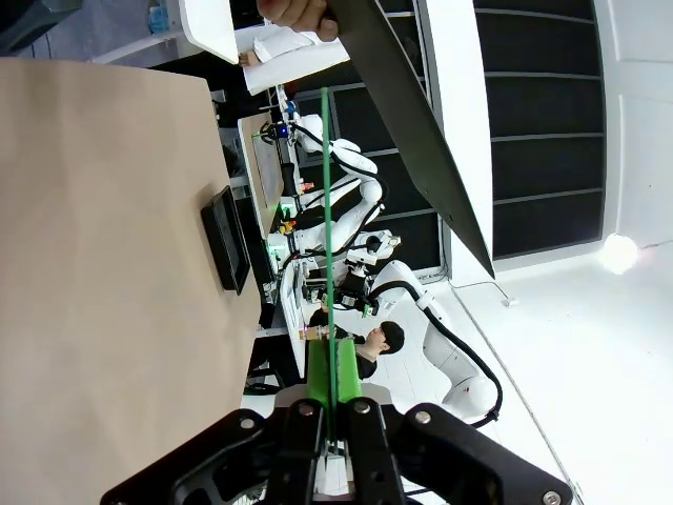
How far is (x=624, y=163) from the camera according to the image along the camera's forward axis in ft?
14.604

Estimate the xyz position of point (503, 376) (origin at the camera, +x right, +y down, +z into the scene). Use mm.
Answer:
(1687, 1184, 3458)

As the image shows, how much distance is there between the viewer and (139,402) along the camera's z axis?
0.337 metres

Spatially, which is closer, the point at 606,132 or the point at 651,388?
the point at 651,388

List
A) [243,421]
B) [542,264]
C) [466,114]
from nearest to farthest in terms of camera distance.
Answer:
[243,421] < [466,114] < [542,264]

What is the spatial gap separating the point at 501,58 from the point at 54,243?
17.321ft

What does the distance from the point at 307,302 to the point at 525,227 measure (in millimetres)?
4086

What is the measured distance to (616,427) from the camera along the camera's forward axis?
2.469 m

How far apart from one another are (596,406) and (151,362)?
3759 mm

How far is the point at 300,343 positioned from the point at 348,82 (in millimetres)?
3437

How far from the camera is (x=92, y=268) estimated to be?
0.301 m

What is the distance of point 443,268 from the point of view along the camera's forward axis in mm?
5393

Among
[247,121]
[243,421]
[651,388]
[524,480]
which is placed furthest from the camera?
[651,388]

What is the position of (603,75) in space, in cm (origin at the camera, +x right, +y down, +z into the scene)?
(405.0, -277.4, 425.6)

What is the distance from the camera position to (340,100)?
442.8 cm

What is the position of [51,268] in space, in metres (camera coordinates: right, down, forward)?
(-0.225, 0.008, 0.242)

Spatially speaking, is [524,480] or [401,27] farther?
[401,27]

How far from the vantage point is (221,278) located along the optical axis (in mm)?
692

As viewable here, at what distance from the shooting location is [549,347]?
364.6cm

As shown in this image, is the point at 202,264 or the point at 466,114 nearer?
the point at 202,264

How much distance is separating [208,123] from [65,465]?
0.691 metres

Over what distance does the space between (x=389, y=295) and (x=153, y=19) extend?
8.214 ft

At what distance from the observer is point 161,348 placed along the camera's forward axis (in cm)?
41.2
